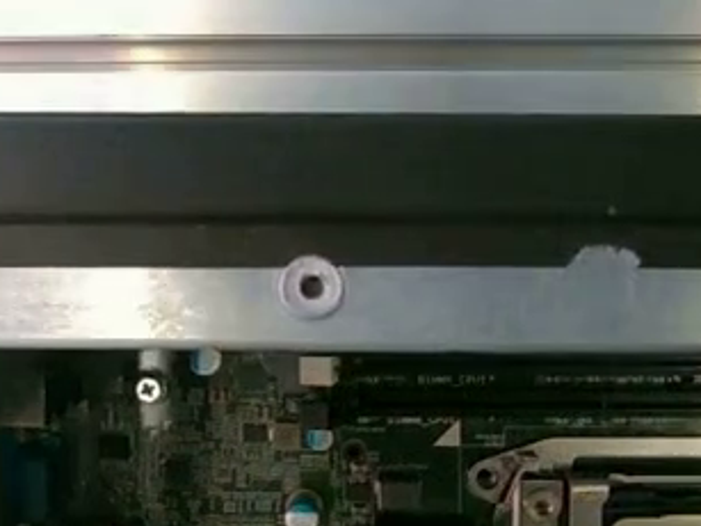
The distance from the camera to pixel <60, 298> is 7.2 cm.
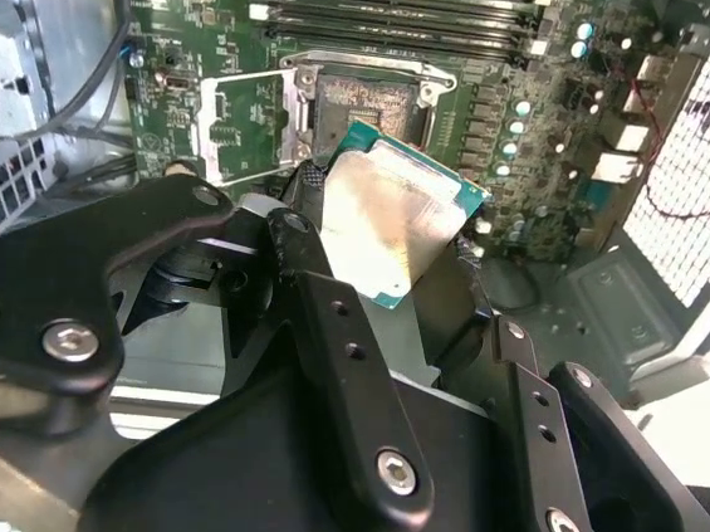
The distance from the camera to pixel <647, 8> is 26.4 cm.
